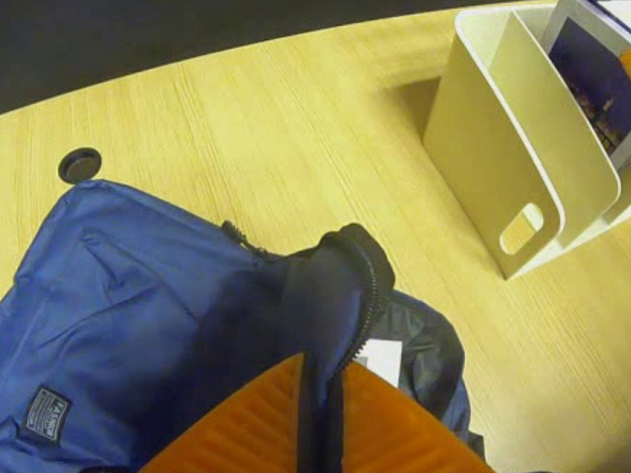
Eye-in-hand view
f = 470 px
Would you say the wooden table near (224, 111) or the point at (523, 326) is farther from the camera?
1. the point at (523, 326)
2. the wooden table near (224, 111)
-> 2.
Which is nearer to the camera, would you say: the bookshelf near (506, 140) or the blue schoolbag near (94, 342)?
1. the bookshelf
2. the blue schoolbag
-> 2.
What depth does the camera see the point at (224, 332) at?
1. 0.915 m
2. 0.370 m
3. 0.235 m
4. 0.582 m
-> 2.
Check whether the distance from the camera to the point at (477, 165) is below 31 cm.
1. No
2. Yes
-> 1.
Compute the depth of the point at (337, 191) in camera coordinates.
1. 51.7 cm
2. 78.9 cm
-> 1.
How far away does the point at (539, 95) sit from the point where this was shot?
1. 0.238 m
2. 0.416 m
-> 2.
